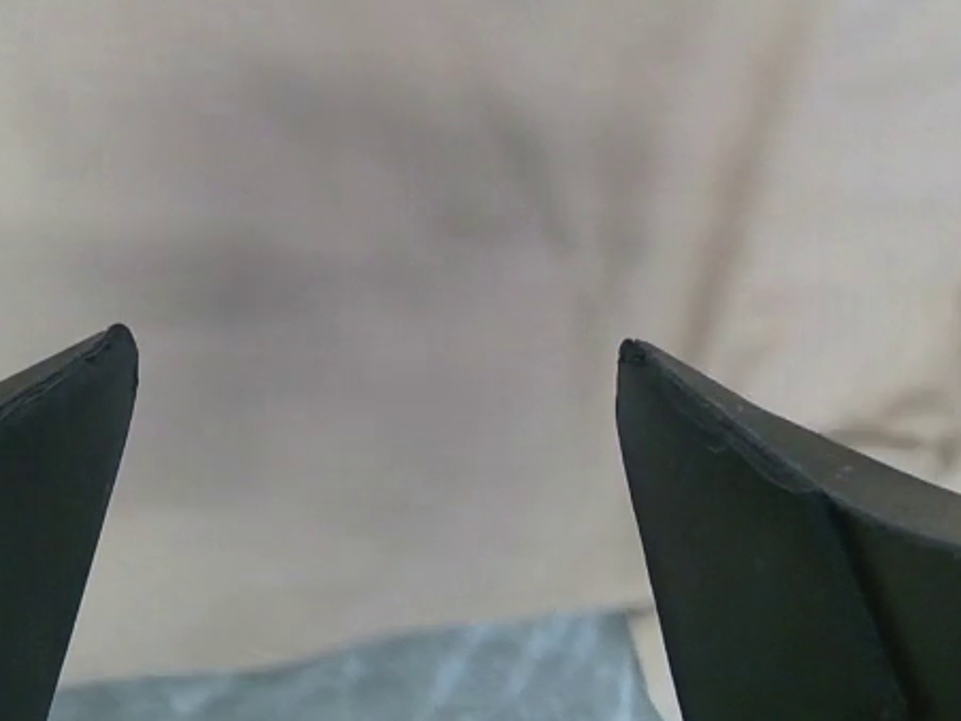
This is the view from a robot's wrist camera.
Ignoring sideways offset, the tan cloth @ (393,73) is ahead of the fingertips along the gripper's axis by ten centimetres.
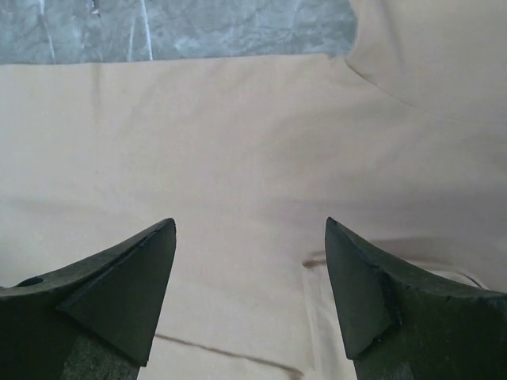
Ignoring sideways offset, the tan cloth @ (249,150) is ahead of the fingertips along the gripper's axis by eight centimetres.
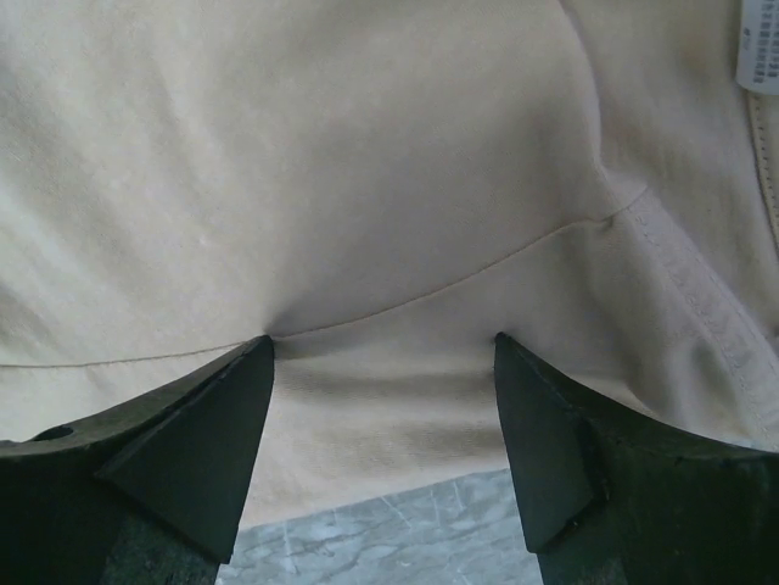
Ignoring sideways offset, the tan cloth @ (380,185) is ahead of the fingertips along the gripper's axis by two centimetres.
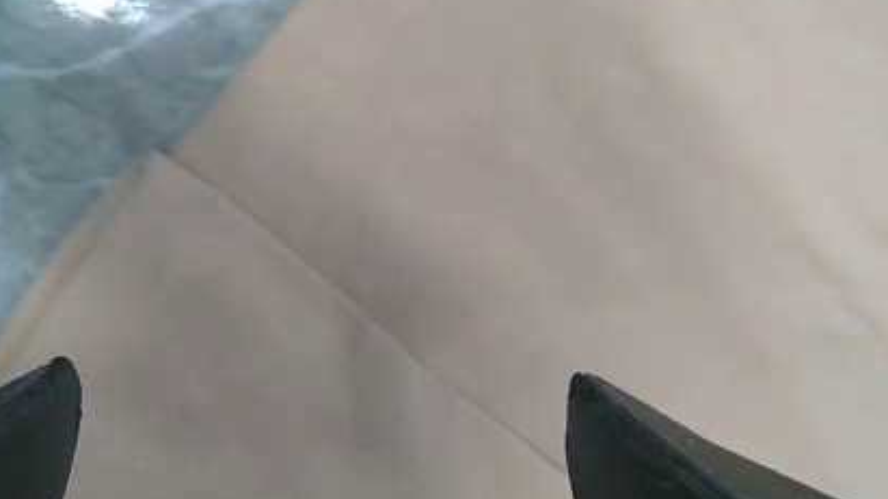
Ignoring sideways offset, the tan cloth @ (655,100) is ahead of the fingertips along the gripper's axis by thirteen centimetres.
